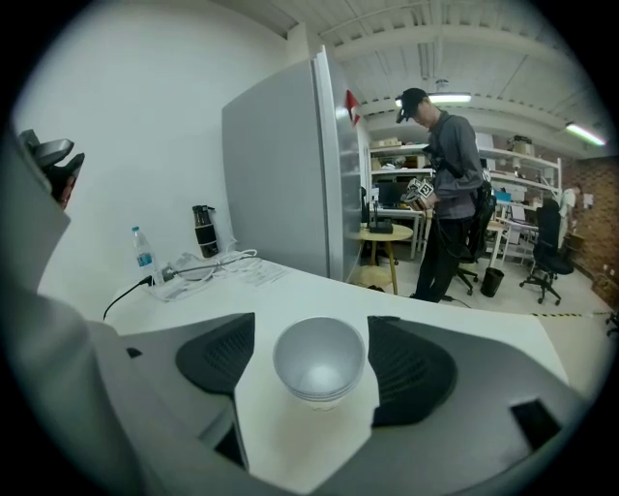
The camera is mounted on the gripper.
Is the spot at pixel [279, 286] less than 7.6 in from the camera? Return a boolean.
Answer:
False
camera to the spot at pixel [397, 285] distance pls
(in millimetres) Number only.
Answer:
1562
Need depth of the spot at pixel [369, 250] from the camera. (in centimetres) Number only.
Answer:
235.2
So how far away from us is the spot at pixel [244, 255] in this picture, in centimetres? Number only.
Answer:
62.3
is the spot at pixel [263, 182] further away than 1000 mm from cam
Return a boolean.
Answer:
False
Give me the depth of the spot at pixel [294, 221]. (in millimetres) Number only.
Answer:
529
